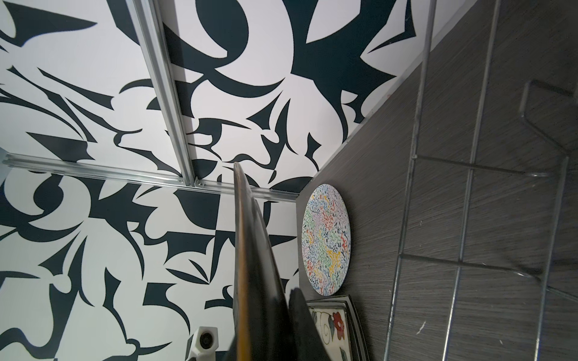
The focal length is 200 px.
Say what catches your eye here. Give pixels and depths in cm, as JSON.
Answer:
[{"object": "flowered square plate", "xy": [331, 325], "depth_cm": 38.9}, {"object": "round squiggle plate", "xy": [327, 240], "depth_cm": 49.9}]

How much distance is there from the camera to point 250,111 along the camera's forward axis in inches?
18.14

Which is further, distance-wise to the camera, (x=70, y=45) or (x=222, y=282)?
(x=222, y=282)

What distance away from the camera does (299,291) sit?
0.285ft

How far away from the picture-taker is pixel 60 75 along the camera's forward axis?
0.38 meters

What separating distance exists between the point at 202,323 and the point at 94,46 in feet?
2.19

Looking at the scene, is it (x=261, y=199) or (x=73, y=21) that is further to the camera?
(x=261, y=199)

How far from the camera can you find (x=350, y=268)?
1.335 ft

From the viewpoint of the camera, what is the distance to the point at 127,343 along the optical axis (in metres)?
0.54

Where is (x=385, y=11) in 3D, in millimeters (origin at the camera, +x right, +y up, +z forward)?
(158, 230, 290)

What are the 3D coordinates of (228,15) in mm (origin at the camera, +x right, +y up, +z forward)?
(-70, 234, 302)

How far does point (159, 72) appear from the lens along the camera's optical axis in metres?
0.34

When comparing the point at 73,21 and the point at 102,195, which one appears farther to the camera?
the point at 102,195

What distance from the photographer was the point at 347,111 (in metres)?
0.45

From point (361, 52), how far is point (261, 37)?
16.8 cm

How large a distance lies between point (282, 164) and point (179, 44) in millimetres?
392

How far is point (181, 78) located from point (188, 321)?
0.61 meters

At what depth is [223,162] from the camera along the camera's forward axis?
65.0cm
